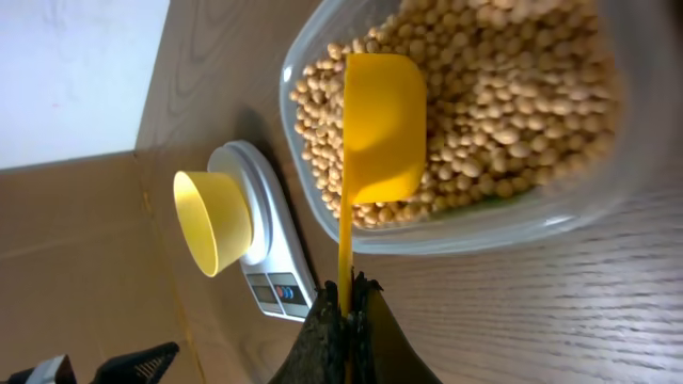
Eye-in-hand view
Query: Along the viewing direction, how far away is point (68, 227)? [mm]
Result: 941
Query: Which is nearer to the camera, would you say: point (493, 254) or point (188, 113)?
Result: point (493, 254)
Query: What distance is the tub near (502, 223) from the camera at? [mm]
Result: 119
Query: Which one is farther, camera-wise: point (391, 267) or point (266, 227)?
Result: point (266, 227)
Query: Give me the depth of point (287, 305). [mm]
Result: 400
